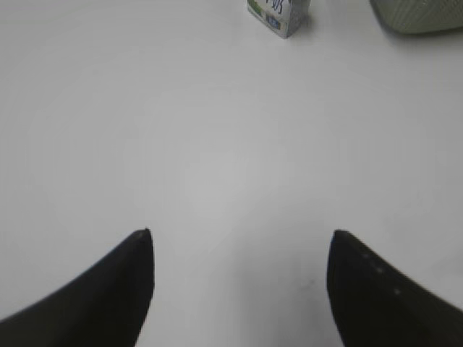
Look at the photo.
* **the basket at (420, 14) forward offset from fingertips along the tool axis:** 11.7 inches
* **up-down alignment to the basket at (420, 14), tool frame:** 3.4 inches up
* **fingertip-to-basket at (420, 14) lateral offset:** 7.4 inches right
